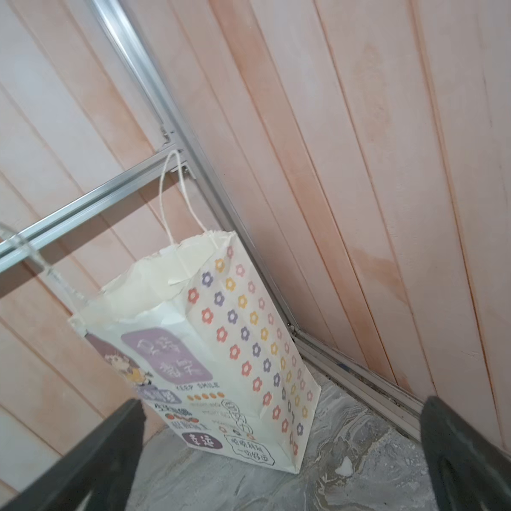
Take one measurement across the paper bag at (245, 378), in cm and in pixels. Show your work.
Real span ~ 33.4 cm
Endpoints: (137, 261), (306, 444)
Span in pixels = sqrt((306 - 137)**2 + (444 - 261)**2) = 249 px
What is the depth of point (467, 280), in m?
0.23
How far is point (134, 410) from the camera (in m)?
0.09
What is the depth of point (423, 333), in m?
0.30
